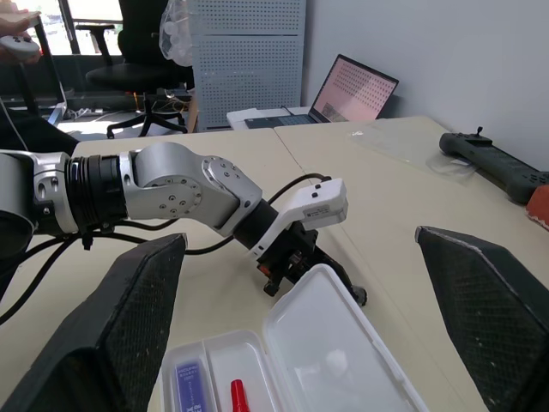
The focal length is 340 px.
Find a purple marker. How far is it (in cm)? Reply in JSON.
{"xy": [187, 373], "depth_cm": 27.4}
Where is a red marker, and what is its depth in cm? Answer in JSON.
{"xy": [237, 386], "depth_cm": 27.1}
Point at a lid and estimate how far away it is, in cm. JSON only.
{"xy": [319, 317], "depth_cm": 27.0}
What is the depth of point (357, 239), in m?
0.442
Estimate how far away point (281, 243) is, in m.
0.317
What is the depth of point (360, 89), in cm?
106.6
